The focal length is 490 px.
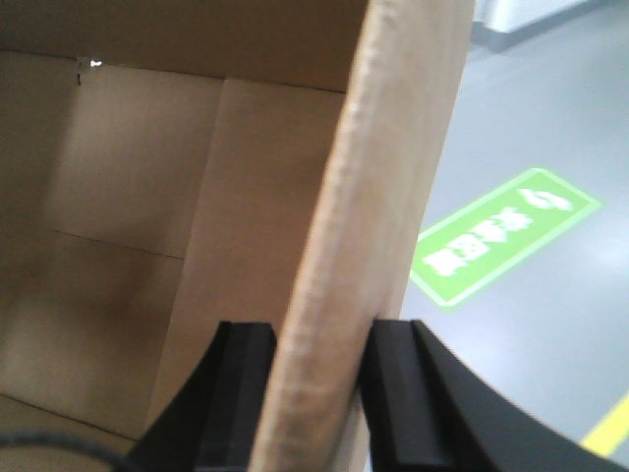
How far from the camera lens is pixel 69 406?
33.3 centimetres

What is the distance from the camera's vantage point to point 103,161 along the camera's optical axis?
0.369m

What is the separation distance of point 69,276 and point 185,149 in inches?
4.97

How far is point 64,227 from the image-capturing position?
14.46 inches

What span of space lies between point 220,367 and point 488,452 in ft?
0.168

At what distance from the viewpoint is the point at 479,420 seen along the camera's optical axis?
73 millimetres

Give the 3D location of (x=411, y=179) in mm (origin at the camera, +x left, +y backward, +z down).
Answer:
(-26, -128, -11)

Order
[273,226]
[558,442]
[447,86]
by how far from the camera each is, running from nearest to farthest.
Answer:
[558,442]
[447,86]
[273,226]

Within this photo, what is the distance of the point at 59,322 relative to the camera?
1.156 feet

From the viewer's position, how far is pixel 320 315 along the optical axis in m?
0.073

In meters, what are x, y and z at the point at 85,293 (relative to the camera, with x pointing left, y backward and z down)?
(0.166, -0.357, 0.054)

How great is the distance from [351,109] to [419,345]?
51 mm

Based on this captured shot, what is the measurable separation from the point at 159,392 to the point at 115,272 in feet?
0.301

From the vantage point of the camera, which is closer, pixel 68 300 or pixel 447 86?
pixel 447 86

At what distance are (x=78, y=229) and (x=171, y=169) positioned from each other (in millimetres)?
83

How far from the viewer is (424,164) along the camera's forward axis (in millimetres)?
154

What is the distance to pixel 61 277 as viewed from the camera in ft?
1.183

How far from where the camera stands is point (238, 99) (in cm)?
34.0

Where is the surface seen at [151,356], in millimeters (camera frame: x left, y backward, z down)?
(112, -338, 94)

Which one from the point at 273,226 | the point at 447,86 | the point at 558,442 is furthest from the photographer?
the point at 273,226

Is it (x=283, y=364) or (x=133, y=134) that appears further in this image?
(x=133, y=134)

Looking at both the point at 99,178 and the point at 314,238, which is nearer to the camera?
the point at 314,238

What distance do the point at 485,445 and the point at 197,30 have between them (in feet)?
0.887
